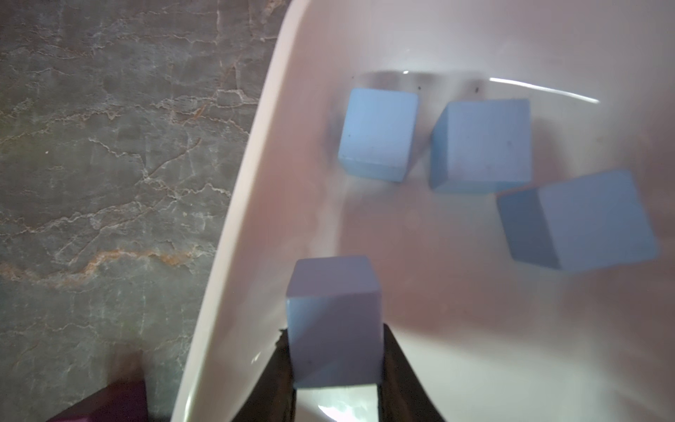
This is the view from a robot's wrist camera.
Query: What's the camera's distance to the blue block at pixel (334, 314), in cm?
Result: 7.0
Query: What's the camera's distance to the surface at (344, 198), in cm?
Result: 13.2
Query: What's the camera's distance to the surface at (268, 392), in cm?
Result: 6.3
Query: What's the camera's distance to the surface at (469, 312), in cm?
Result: 11.6
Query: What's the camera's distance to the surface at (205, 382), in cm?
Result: 7.6
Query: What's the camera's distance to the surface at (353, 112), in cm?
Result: 10.4
